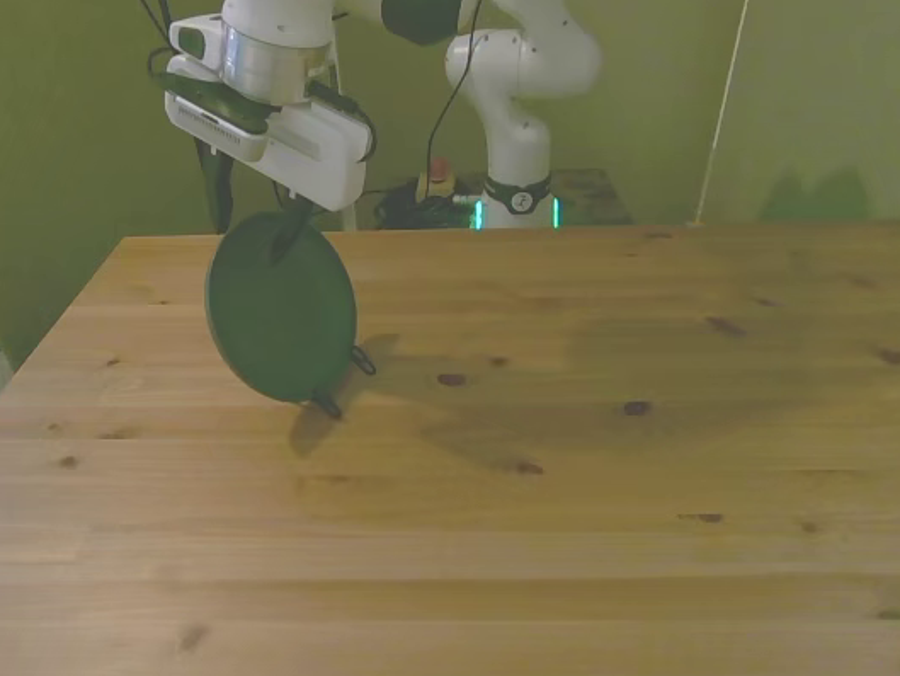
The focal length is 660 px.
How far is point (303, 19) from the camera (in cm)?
49.2
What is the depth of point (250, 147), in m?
0.575
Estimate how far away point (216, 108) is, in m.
0.574
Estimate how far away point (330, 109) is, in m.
0.535
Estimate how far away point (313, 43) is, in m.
0.508
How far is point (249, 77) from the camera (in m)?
0.511
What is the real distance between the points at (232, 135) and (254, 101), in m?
0.054
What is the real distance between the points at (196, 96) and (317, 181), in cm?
13.6
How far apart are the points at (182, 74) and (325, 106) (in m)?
0.140
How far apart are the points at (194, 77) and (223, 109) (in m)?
0.039
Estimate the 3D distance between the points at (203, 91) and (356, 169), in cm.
15.5
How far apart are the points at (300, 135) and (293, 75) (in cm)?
5.1
